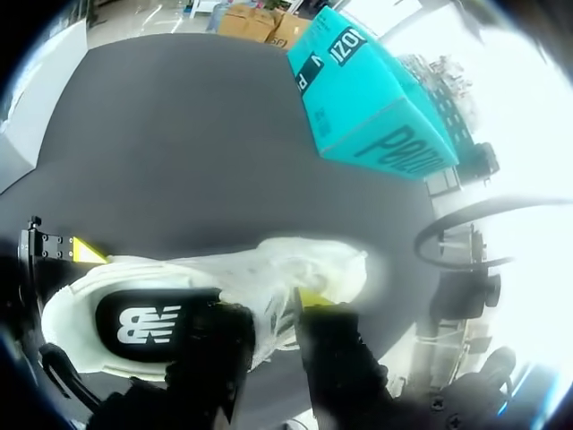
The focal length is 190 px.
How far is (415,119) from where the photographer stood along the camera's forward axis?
0.542 ft

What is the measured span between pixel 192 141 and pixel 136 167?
0.232ft

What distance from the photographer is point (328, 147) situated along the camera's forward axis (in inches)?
9.68

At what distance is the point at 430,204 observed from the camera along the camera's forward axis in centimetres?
48.2

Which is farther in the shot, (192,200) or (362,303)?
(362,303)

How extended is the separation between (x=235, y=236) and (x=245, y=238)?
0.039ft

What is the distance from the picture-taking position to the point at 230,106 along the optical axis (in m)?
0.218

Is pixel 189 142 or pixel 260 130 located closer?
pixel 189 142

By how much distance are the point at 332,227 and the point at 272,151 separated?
12.9cm

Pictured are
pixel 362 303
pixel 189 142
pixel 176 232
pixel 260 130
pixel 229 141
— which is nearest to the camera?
pixel 176 232

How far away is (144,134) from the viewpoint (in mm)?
160

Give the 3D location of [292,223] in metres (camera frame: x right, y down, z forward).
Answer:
(0.014, 0.009, 0.224)

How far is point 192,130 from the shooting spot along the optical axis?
189mm

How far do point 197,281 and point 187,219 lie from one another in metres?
0.083

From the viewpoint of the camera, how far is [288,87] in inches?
10.99

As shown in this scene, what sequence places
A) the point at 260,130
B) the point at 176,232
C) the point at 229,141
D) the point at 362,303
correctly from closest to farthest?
the point at 176,232 < the point at 229,141 < the point at 260,130 < the point at 362,303

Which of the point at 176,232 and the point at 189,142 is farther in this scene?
the point at 189,142

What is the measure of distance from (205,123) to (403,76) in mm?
557

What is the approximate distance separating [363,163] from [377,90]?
156 millimetres

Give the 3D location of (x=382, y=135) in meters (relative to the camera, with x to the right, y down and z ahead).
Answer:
(0.137, -0.107, 0.210)

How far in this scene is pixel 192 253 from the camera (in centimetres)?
16.7

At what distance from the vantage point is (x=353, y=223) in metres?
0.274

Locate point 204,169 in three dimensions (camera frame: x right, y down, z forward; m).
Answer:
(-0.082, -0.050, 0.188)
